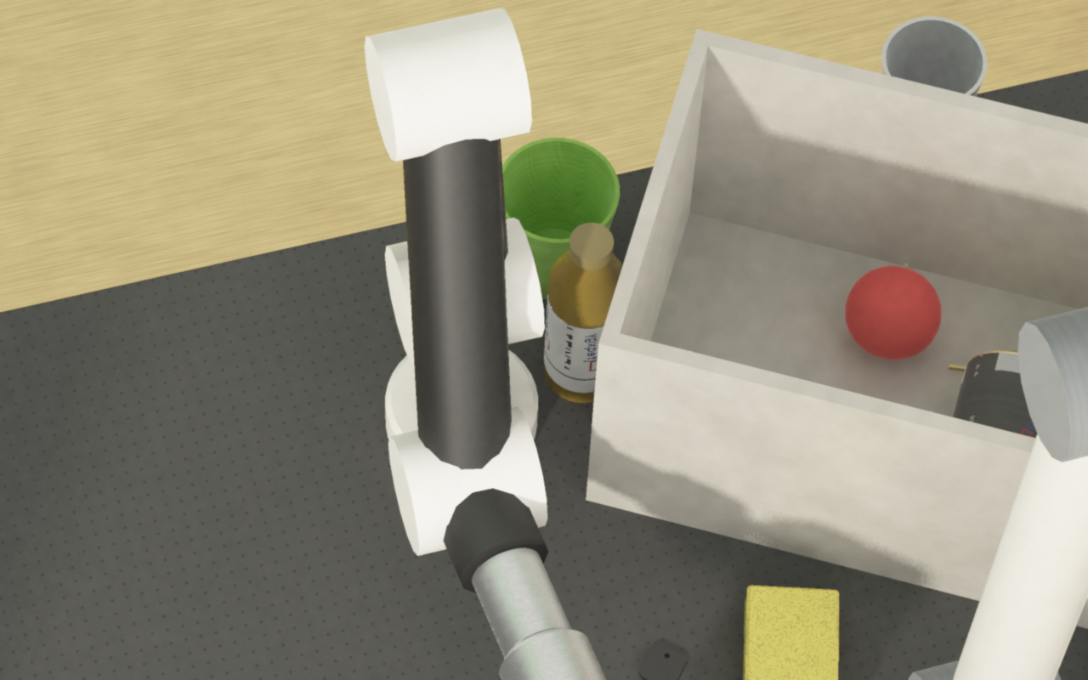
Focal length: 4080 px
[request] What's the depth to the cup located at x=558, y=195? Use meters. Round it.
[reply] approximately 2.9 meters
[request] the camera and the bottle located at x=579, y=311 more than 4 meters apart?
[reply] no
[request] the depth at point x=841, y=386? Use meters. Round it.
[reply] approximately 2.9 meters
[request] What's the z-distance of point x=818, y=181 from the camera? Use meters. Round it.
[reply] approximately 2.9 meters
